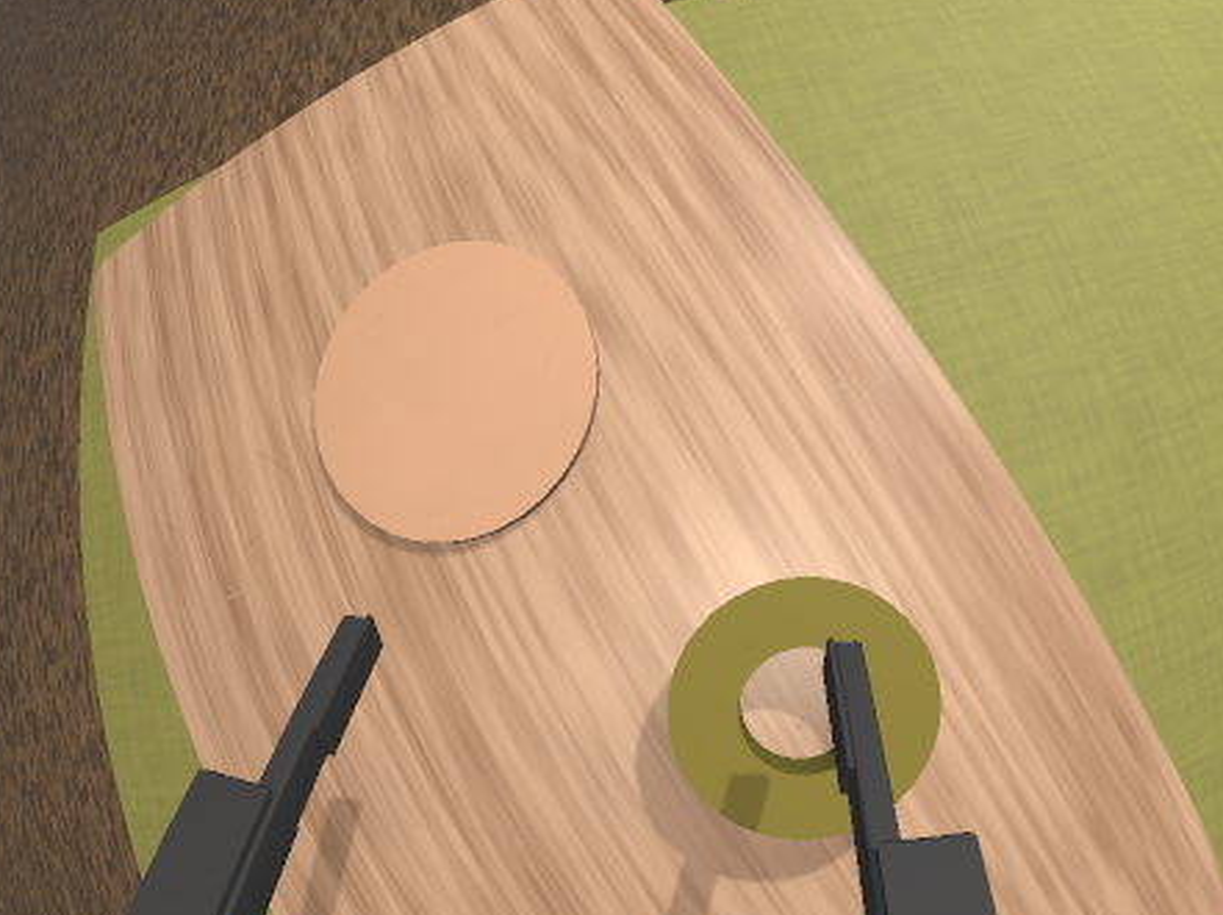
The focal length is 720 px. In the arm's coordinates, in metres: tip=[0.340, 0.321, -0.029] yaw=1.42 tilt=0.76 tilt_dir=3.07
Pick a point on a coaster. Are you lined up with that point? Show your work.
Coaster: at (456, 392)
Going straight down, the gripper lands at: (638, 635)
Gap right in the picture ≈ -0.057 m
Gap up in the picture ≈ 0.066 m
Picture right, in the arm's axes = (cos(yaw), sin(yaw)) = (cos(1.42), sin(1.42)) = (0.150, 0.989)
Picture up, in the arm's axes = (-sin(yaw), cos(yaw)) = (-0.989, 0.150)
Move = gap right × picture right + gap up × picture up = -0.057 × (0.150, 0.989) + 0.066 × (-0.989, 0.150) = (-0.074, -0.046) m
New position = tip + move = (0.340, 0.321) + (-0.074, -0.046) = (0.266, 0.275) m
Distance to move = √((-0.074)² + (-0.046)²) = 0.087 m
Lined up (within 0.02 m)? 0.087 ≥ 0.02, so no
